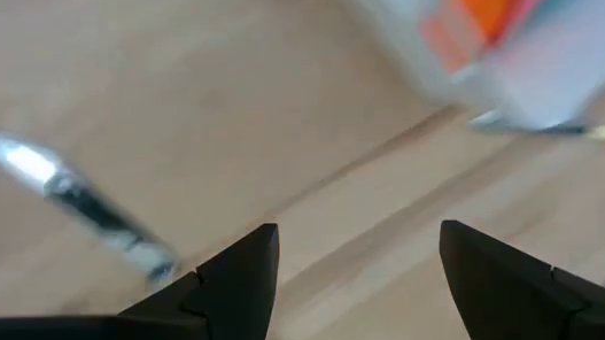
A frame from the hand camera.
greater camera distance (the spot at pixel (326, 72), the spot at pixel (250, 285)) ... the spot at pixel (326, 72)
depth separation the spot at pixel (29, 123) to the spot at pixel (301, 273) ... 0.060 metres
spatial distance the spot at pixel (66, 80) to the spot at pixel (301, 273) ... 0.168 metres
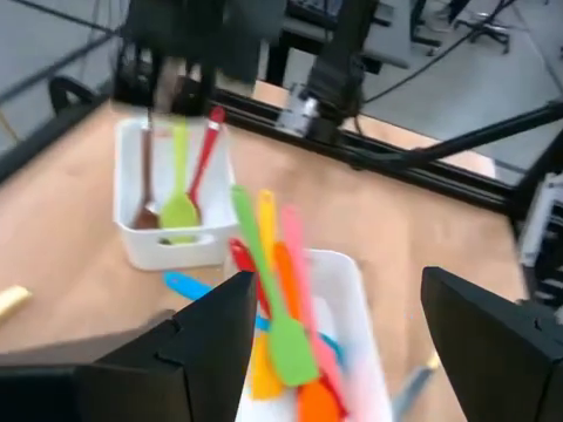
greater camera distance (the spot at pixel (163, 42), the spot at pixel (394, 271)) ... the spot at pixel (394, 271)
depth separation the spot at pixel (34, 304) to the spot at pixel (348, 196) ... 0.213 metres
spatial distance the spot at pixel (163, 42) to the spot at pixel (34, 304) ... 0.332 metres
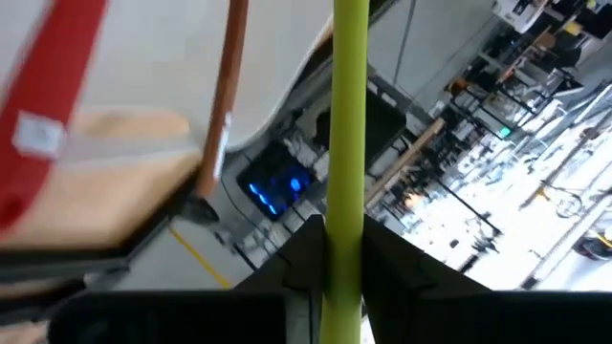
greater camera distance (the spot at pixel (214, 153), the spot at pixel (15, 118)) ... the spot at pixel (214, 153)
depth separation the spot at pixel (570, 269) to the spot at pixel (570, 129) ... 0.514 metres
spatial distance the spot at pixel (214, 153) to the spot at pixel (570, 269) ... 4.132 metres
